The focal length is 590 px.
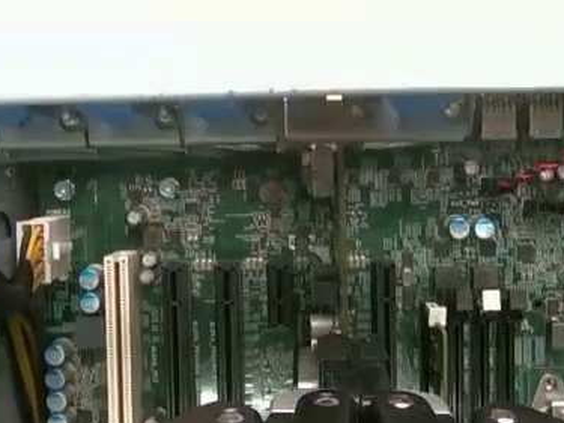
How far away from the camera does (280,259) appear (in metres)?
0.239

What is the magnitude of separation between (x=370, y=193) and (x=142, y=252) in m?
0.094

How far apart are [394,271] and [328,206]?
36 mm

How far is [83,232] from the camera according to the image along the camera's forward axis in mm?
243

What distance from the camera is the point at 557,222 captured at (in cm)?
23.2

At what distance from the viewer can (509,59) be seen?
0.273ft

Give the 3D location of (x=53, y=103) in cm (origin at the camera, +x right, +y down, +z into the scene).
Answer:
(-3.4, -1.6, 8.8)

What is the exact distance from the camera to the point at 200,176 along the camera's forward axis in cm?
23.9

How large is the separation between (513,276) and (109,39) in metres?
0.197

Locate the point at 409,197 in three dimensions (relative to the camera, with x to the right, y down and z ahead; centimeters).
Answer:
(5.1, -0.6, 23.5)

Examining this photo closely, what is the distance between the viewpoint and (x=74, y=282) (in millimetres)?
244

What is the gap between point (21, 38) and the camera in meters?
0.087

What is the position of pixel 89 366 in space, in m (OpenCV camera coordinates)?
(-0.077, 0.062, 0.246)

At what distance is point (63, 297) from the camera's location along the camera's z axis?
0.803 ft

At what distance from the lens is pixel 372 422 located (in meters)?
0.113

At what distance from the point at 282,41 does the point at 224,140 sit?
47mm

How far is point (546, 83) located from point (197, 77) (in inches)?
2.01

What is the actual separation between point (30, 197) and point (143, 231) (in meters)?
0.047

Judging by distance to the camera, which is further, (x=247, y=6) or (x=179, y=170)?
(x=179, y=170)

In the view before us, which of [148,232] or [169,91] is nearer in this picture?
[169,91]
